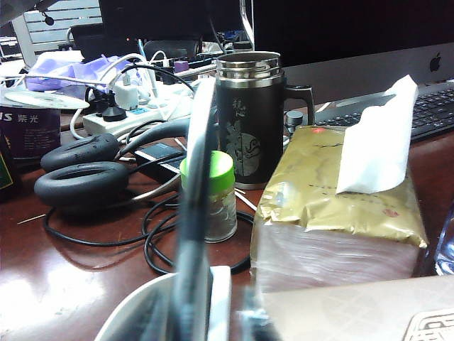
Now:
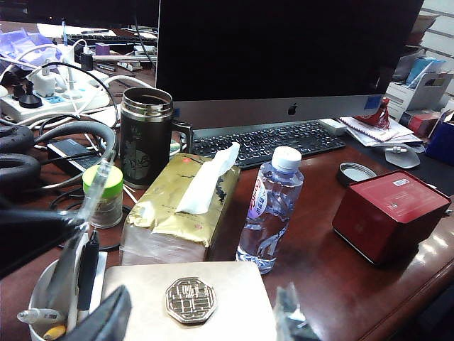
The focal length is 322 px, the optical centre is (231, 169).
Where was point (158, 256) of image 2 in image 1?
[320, 275]
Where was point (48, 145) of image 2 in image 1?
[136, 153]
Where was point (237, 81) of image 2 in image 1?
[358, 28]
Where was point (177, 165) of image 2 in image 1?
[307, 136]
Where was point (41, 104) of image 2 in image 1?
[125, 116]
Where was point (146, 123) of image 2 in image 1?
[251, 91]
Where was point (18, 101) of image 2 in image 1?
[101, 117]
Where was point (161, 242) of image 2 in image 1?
[323, 248]
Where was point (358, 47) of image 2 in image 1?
out of view
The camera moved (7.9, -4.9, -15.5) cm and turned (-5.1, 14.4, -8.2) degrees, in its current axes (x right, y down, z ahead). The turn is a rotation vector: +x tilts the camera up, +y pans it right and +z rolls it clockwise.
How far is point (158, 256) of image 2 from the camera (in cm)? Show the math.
Same point in image 1: (320, 275)
Lens distortion: small
Without the rotation = (320, 275) rotated by (5.1, -14.4, 8.2) degrees = (223, 247)
Disparity in x = 223 - 158 = 65 px
Pixels from centre = 223 - 231 = -8 px
Depth = (focal length · move right - pixels from centre · move ahead) / disparity = (322 · 7.9 - (-8) · (-15.5)) / 65 = (2543.8 - 124) / 65 = 2419.8 / 65 = 37.2 cm
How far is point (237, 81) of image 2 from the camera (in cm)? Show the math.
Same point in image 1: (358, 28)
Lens distortion: small
Without the rotation = (358, 28) rotated by (5.1, -14.4, 8.2) degrees = (294, 18)
Disparity in y = 18 - 81 = -63 px
Pixels from centre = 18 - 169 = -151 px
Depth = (focal length · move down - pixels from centre · move ahead) / disparity = (322 · (-4.9) - (-151) · (-15.5)) / (-63) = (-1577.8 - 2340.5) / (-63) = -3918.3 / (-63) = 62.2 cm
